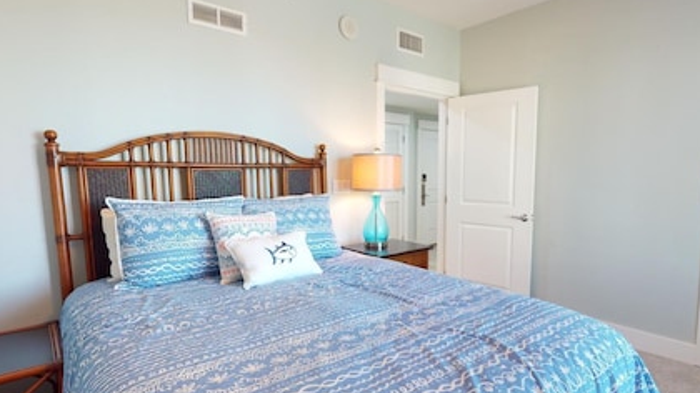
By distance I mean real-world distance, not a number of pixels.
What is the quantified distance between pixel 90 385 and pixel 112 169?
1.39m

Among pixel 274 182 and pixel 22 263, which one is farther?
pixel 274 182

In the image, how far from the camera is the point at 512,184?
3354 millimetres

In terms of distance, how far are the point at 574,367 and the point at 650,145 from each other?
224cm

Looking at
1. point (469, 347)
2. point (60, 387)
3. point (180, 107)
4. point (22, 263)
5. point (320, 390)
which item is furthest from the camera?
point (180, 107)

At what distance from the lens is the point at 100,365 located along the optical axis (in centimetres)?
119

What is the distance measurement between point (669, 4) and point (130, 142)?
335 cm

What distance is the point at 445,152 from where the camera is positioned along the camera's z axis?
3877 mm

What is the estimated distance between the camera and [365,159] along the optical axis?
117 inches

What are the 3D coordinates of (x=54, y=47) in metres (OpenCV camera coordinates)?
(-1.38, -0.70, 2.12)

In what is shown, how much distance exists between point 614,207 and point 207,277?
2.74 meters

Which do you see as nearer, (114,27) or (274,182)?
(114,27)

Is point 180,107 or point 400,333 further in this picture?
point 180,107

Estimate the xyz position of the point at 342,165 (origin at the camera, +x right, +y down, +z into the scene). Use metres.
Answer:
(-0.04, -0.23, 3.18)

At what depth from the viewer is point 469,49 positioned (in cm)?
375

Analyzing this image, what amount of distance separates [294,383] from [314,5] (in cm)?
264

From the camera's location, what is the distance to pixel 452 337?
4.05ft

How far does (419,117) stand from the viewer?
6.08 meters

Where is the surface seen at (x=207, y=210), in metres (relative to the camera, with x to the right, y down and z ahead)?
(-0.71, 0.08, 2.17)

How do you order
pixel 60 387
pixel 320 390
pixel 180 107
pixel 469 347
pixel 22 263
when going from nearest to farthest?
pixel 320 390 < pixel 469 347 < pixel 60 387 < pixel 22 263 < pixel 180 107

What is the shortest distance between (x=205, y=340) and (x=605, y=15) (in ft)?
10.6

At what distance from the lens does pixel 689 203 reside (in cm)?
244

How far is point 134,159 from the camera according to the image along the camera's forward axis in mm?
2317
